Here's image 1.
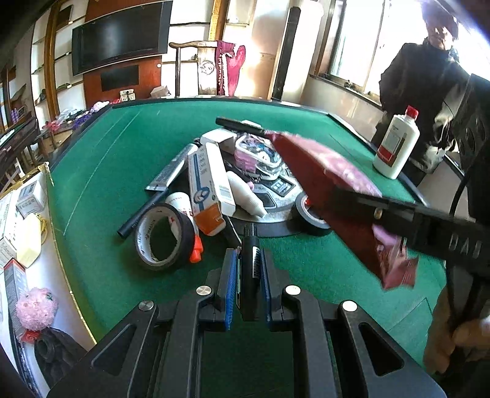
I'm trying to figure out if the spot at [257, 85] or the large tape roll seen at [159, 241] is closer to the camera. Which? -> The large tape roll seen at [159, 241]
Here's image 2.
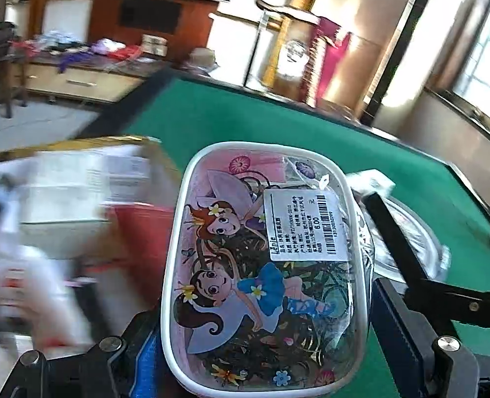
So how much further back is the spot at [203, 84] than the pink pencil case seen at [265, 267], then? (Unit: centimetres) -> 58.7 cm
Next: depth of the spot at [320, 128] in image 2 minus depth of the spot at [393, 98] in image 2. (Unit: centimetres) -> -114.3 cm
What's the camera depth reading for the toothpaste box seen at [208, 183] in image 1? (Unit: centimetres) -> 18.3 cm
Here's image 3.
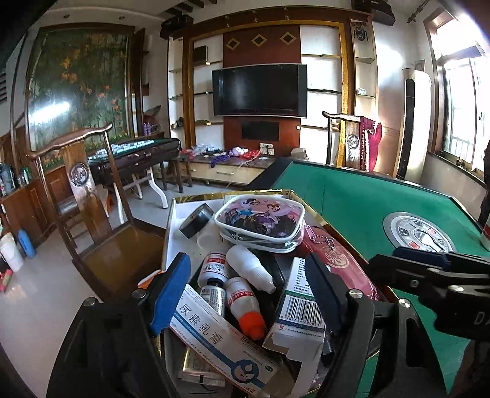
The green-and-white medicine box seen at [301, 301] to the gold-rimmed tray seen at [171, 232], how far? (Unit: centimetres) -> 18.9 cm
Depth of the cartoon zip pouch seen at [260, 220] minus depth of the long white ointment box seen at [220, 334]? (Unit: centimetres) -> 7.9 cm
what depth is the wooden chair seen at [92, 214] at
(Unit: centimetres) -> 60.3 cm
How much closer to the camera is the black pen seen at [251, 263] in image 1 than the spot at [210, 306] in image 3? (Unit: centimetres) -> 2.7 cm
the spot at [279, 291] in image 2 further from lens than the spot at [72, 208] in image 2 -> No
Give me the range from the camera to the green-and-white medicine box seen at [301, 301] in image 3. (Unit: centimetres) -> 11.1 cm
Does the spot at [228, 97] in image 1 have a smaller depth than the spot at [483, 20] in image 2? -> Yes
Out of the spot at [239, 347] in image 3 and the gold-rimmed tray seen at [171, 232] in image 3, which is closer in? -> The spot at [239, 347] in image 3
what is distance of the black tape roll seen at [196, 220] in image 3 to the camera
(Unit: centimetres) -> 24.3 cm
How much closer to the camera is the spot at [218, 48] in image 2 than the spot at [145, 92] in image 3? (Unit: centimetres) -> 42.1 cm
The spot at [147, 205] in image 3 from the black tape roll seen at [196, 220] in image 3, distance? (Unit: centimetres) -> 195.3 cm
